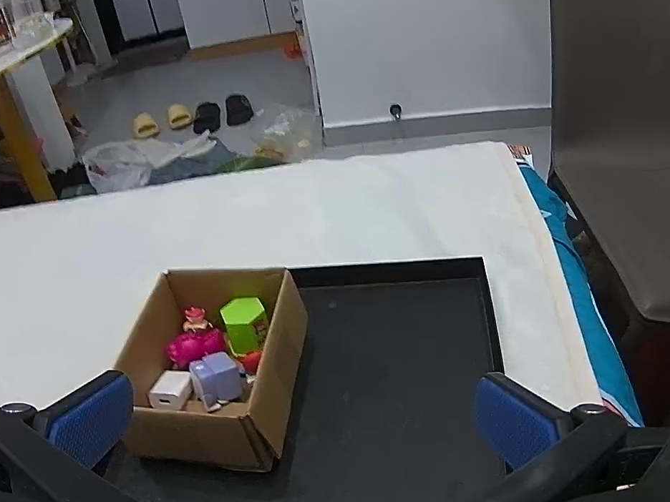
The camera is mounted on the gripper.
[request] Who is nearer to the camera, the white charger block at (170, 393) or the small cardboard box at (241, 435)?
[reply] The small cardboard box
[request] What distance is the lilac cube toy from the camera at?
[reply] 52.6 centimeters
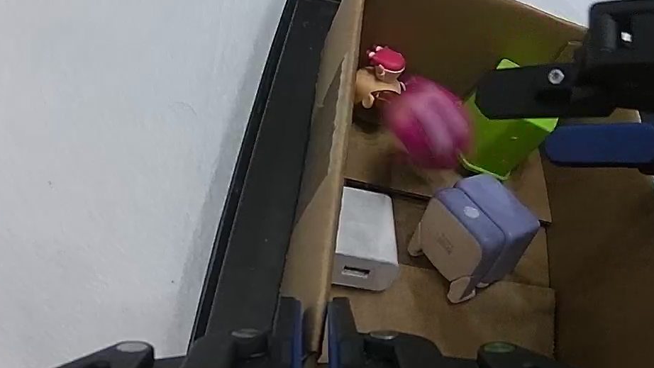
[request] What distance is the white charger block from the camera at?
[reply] 23.6 centimeters
